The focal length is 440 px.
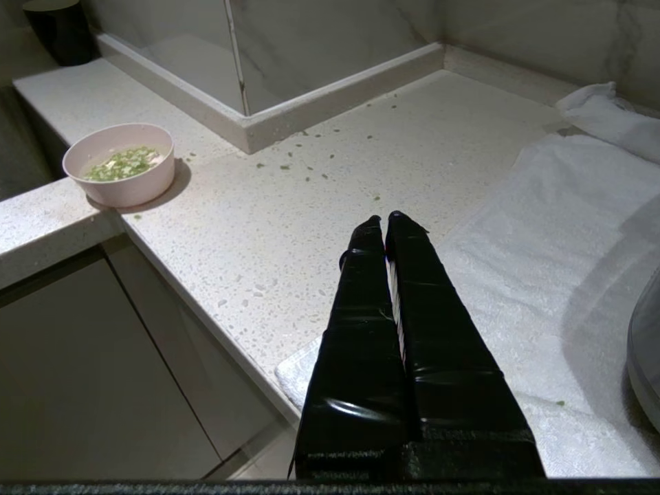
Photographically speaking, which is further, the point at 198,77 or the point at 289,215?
the point at 198,77

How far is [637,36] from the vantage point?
549 millimetres

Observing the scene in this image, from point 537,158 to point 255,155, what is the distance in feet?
1.164

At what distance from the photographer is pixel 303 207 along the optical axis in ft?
1.661

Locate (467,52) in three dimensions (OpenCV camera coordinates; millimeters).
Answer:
(229, -325, 737)

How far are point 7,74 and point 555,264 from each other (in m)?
0.939

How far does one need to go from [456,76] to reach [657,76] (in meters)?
0.292

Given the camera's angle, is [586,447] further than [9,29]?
No

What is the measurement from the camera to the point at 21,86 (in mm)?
777

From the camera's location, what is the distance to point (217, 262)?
0.450 metres

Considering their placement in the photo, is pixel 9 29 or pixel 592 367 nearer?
pixel 592 367

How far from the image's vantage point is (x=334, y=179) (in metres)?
0.545

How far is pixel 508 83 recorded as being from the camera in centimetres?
69.4

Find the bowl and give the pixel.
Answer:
[118,172]

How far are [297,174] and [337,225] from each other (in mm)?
113

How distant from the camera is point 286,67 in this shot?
1.916 feet

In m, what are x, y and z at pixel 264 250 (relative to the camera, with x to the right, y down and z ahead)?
(-0.066, 0.003, 0.458)

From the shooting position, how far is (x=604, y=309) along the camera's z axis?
0.374 m
